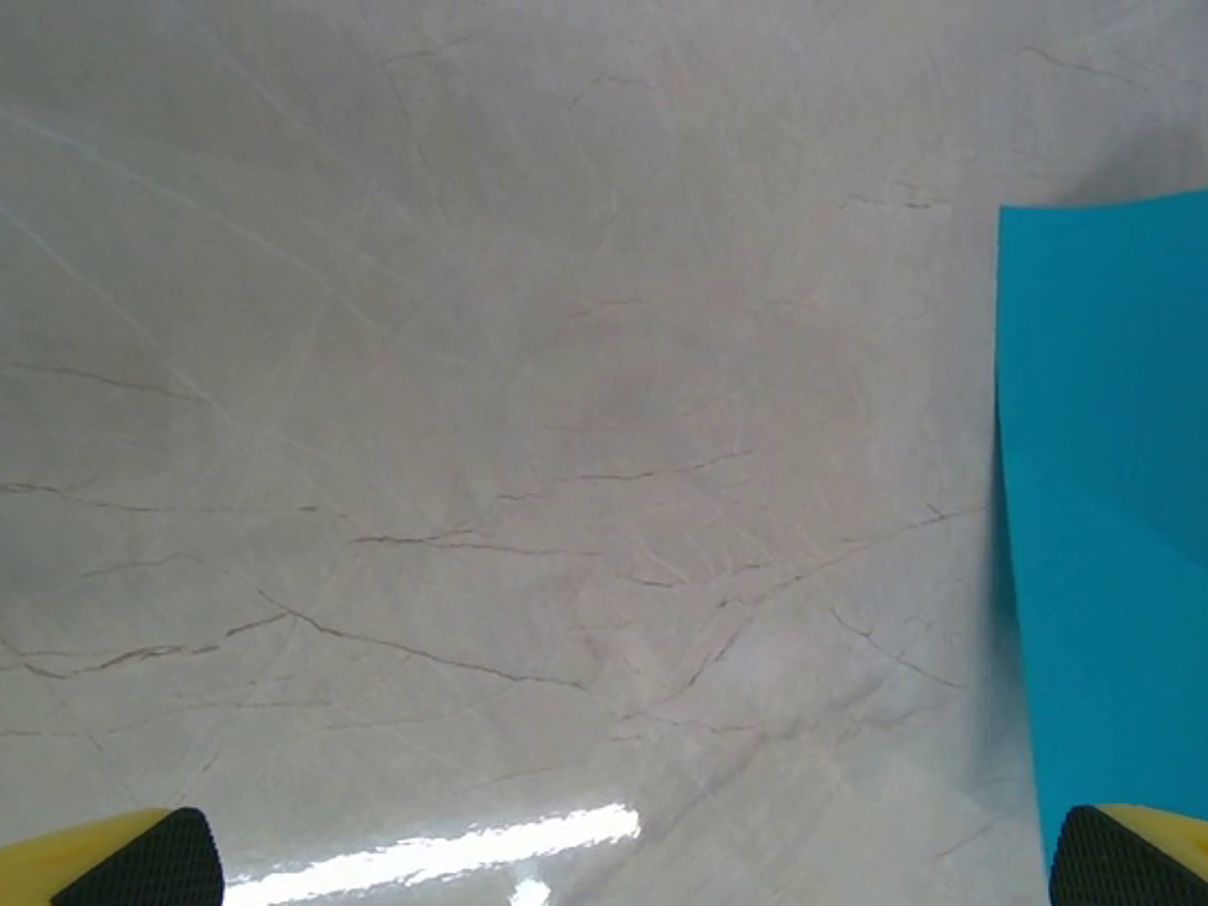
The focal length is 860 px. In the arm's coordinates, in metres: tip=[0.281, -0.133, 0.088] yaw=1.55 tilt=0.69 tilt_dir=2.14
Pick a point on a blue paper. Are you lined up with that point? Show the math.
Blue paper: pixel (1169, 326)
Spot straight below the gripper: (399, 695)
Gap right in the image: about 0.220 m
Gap up in the image: about 0.079 m
Image right, in the arm's axes = (cos(yaw), sin(yaw)) = (cos(1.55), sin(1.55)) = (0.021, 1.000)
Image up, in the arm's axes = (-sin(yaw), cos(yaw)) = (-1.000, 0.021)
Move = gap right * image right + gap up * image up = 0.220 * (0.021, 1.000) + 0.079 * (-1.000, 0.021) = (-0.074, 0.222) m
Target = tip + move = (0.281, -0.133) + (-0.074, 0.222) = (0.207, 0.089) m
Length of the move = sqrt((-0.074)^2 + 0.222^2) = 0.234 m
Lined up (within 0.02 m)? 0.234 >= 0.02, so no
